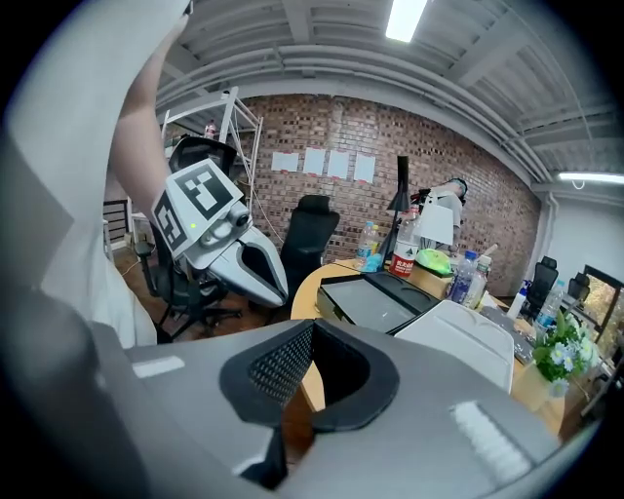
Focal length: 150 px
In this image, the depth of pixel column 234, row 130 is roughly 1004 mm.
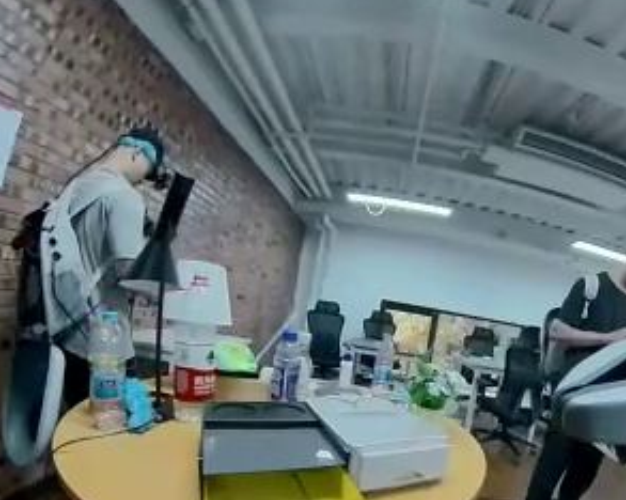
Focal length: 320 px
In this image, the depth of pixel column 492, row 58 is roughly 1520 mm.
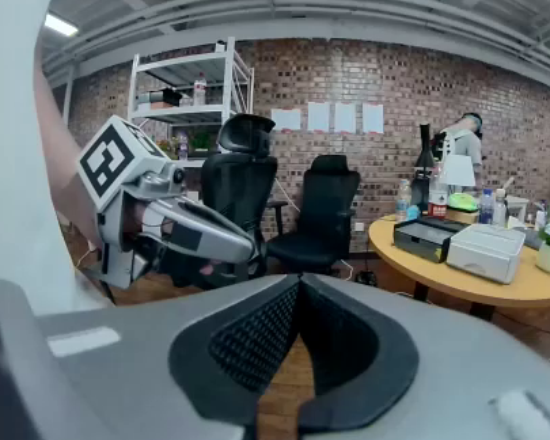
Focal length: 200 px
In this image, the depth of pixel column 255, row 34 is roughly 1650 mm.
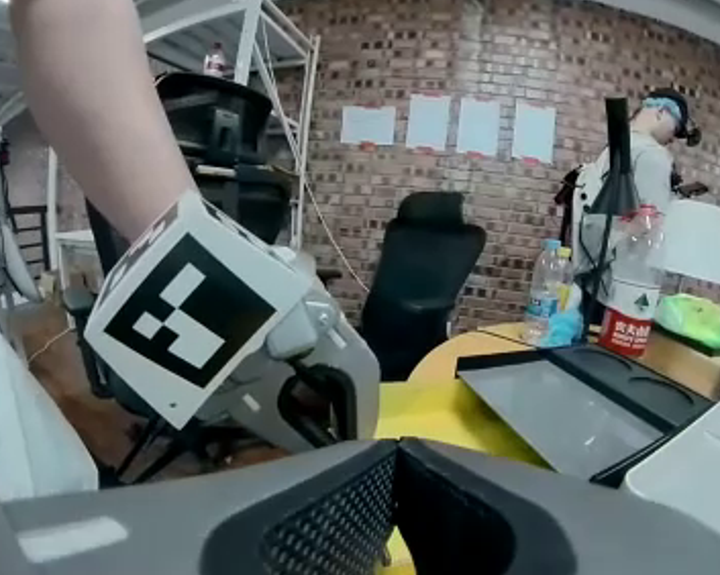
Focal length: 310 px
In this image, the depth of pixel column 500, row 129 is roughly 1377 mm.
